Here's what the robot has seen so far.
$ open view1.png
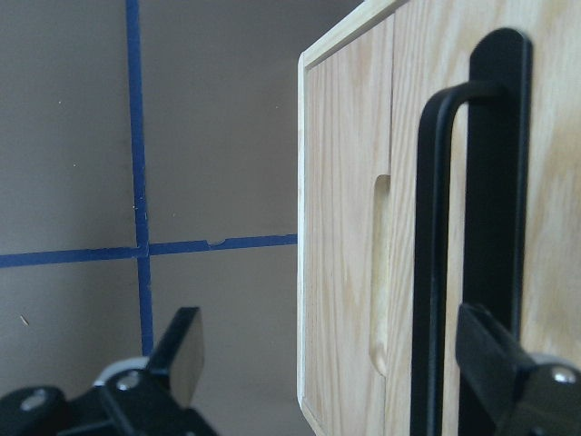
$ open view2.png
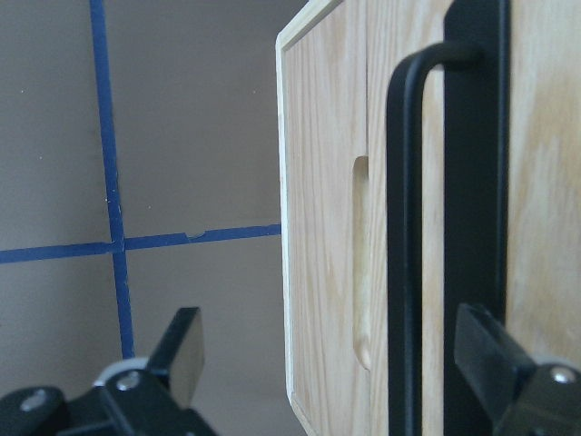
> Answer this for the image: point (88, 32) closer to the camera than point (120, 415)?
no
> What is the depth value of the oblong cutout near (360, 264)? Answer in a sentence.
I'd say 0.250 metres.
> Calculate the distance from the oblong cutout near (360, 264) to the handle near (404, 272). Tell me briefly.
Estimated: 0.114 metres.
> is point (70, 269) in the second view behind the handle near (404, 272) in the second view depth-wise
yes
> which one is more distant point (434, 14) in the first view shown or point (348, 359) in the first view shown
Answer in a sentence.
That would be point (348, 359) in the first view shown.
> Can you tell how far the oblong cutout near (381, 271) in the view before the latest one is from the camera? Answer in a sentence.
The camera is 0.265 metres from the oblong cutout near (381, 271) in the view before the latest one.
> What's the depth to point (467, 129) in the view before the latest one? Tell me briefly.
Looks like 0.176 metres.
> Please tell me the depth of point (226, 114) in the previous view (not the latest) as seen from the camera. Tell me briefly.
Depth: 0.363 metres.
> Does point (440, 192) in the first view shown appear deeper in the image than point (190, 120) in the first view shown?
no
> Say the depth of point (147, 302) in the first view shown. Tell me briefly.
Estimated at 0.361 metres.
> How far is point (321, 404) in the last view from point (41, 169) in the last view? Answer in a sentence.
The distance is about 0.273 metres.
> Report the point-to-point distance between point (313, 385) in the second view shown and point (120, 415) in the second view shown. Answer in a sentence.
It's about 0.263 metres.
